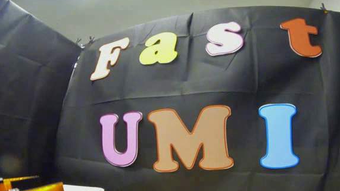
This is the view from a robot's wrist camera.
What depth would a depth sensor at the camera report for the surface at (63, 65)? 132.7 cm
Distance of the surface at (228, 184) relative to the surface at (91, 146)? 74.1 cm
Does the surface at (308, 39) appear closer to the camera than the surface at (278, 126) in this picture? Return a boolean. false
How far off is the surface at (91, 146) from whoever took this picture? 97.7 cm
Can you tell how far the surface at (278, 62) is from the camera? 76.5 cm
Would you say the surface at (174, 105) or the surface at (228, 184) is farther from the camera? the surface at (174, 105)
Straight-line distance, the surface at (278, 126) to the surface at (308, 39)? 56.7 cm
